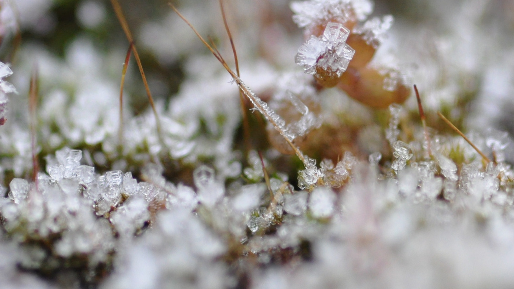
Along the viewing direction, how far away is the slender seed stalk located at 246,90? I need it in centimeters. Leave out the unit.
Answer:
3
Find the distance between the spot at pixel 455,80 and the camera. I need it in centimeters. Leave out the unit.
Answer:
4
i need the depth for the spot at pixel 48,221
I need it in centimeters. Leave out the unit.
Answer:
3
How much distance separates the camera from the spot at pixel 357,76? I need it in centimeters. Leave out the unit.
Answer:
3
